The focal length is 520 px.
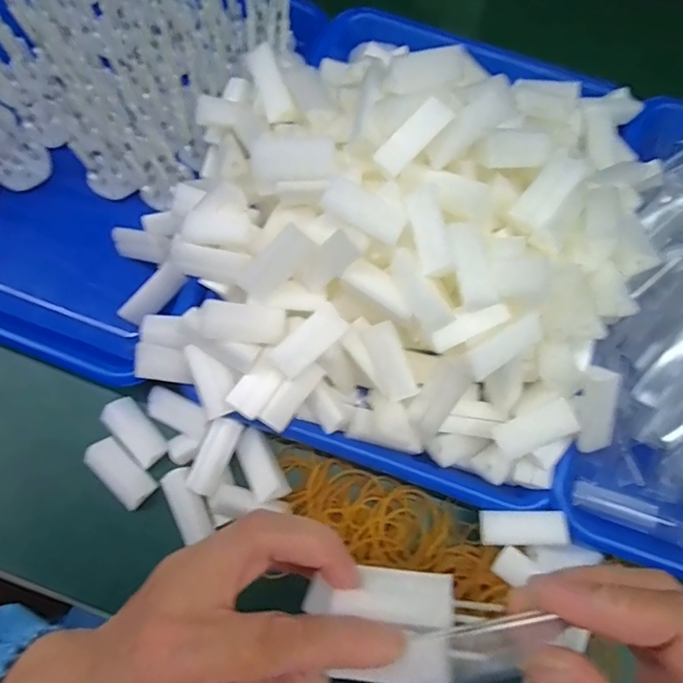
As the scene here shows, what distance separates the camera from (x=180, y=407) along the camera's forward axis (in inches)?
13.19

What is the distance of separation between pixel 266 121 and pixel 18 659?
306mm

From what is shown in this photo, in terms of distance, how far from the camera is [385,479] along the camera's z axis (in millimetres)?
330

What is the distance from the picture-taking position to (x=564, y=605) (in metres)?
0.16

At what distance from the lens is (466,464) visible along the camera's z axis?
0.31 metres

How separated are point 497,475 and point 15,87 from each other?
0.43 meters

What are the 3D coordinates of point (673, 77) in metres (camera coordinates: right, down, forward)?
(0.717, -0.571, 1.119)

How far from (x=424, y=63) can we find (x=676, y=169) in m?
0.20

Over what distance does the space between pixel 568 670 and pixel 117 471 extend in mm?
267

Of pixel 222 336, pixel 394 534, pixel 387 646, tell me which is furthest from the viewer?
pixel 394 534

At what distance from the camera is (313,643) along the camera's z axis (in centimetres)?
17.8

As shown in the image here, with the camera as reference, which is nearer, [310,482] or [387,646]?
[387,646]

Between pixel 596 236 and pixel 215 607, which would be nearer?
pixel 215 607

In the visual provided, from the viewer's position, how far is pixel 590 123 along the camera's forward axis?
363 millimetres

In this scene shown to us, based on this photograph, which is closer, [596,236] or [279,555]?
[279,555]

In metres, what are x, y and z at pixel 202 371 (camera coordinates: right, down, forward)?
(-0.080, 0.017, 0.298)

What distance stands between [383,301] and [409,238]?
0.131 feet

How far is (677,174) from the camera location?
346 millimetres

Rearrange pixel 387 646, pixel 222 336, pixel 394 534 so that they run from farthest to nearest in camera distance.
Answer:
pixel 394 534 > pixel 222 336 > pixel 387 646

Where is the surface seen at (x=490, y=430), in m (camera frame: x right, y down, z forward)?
(0.086, 0.052, 0.300)

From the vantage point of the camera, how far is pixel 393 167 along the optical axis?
0.28 m

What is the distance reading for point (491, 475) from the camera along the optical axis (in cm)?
30.4

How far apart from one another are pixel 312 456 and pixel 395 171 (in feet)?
0.59
